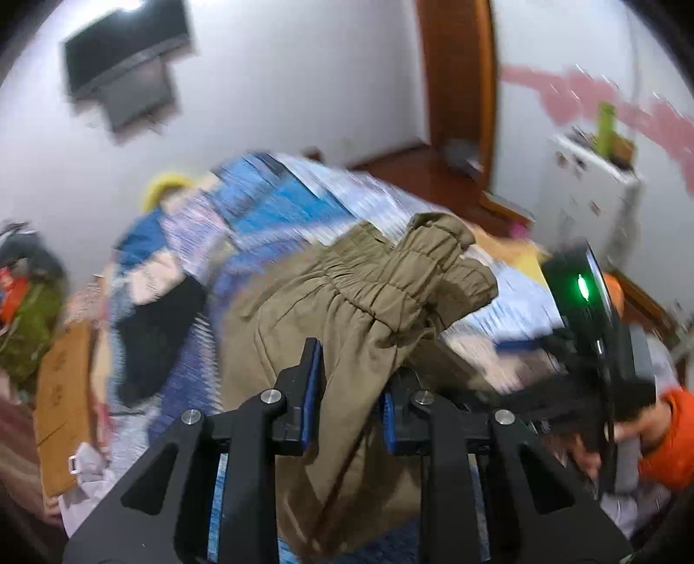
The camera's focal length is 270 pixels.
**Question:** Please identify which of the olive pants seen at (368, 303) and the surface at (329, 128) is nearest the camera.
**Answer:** Closer: the olive pants seen at (368, 303)

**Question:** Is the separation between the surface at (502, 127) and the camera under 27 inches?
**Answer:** No

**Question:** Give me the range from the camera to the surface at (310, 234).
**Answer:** 49.2 centimeters.

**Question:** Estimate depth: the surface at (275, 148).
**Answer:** Estimated at 152.0 centimeters.

